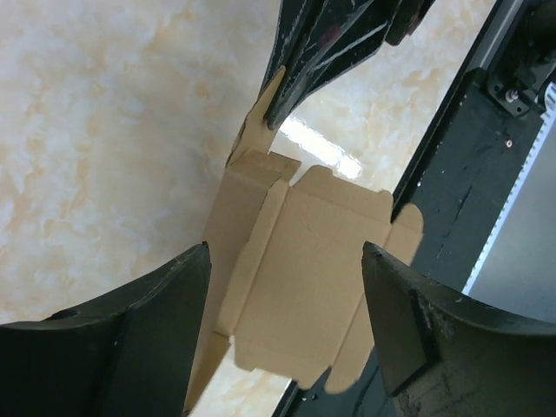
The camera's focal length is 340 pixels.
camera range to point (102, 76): 25.8cm
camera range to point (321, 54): 15.4cm
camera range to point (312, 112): 31.6cm
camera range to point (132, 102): 26.6cm
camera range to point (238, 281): 24.7cm
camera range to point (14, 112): 24.2cm
